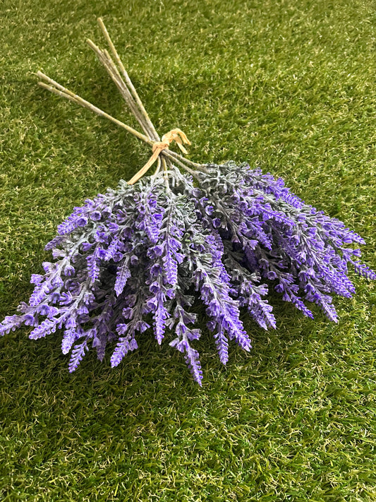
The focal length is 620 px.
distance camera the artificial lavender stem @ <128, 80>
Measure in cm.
around 69.4 centimetres
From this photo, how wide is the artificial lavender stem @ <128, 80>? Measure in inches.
around 0.2 inches
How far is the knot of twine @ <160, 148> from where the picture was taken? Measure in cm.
around 62.3 centimetres
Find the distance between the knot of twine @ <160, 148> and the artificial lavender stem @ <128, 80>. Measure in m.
around 0.120 metres
